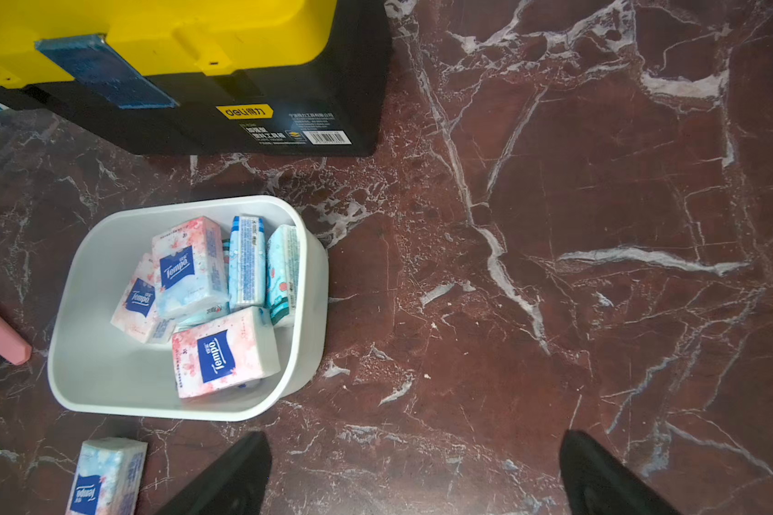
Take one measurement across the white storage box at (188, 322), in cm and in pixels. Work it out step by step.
True size ≈ 16.7 cm
Edges: (183, 418), (195, 202)
Size in pixels = √((195 - 183)² + (418 - 202)²) = 216 px
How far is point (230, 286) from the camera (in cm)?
25.8
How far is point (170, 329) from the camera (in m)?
0.318
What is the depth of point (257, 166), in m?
0.352
